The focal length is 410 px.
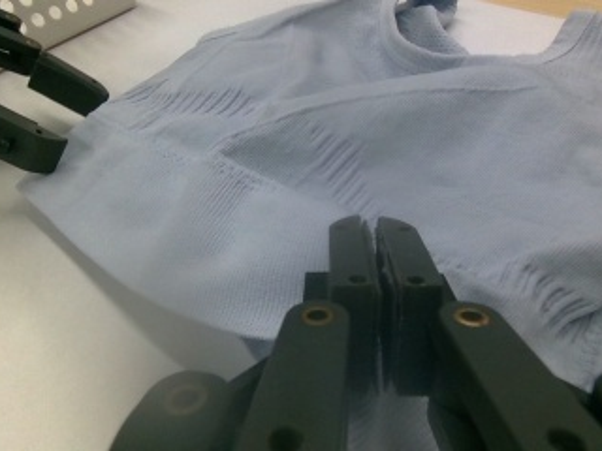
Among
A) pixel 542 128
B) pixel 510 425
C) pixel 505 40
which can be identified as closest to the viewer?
pixel 510 425

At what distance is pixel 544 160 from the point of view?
16.3 centimetres

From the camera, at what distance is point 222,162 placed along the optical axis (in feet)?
0.602

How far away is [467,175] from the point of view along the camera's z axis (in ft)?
0.559

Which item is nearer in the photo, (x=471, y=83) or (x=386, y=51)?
(x=471, y=83)

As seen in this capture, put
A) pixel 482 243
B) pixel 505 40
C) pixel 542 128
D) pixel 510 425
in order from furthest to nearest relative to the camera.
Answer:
pixel 505 40, pixel 542 128, pixel 482 243, pixel 510 425

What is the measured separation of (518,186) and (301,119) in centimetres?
9.7

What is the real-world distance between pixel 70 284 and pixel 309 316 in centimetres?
16.2

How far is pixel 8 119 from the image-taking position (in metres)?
0.206

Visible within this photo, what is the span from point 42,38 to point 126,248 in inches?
10.58

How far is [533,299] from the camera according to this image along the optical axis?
4.60 inches

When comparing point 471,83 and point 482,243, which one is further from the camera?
point 471,83

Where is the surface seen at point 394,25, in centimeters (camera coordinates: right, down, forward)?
(5.3, -11.4, 22.9)

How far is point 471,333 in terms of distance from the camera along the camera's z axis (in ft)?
0.211

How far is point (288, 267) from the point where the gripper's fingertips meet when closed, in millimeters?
35

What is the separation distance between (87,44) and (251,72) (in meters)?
0.213

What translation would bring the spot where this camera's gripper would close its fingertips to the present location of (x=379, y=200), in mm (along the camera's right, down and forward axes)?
(16, -17, 64)

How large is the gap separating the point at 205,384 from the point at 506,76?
18.8 centimetres

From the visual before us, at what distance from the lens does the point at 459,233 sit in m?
0.155

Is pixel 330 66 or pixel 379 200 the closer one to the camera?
pixel 379 200

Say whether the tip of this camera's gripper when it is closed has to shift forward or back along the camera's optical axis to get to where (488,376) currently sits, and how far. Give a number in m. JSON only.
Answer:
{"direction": "back", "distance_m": 0.057}

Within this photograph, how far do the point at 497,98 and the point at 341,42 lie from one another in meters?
0.103

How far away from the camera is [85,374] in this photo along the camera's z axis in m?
0.164

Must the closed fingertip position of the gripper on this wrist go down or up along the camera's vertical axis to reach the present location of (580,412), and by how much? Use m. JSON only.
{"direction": "down", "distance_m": 0.017}

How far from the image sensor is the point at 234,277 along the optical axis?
0.476 ft

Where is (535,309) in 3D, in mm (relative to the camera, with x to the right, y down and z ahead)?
(69, 25, 115)

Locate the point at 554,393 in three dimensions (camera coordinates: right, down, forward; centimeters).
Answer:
(3.3, 2.2, 5.0)
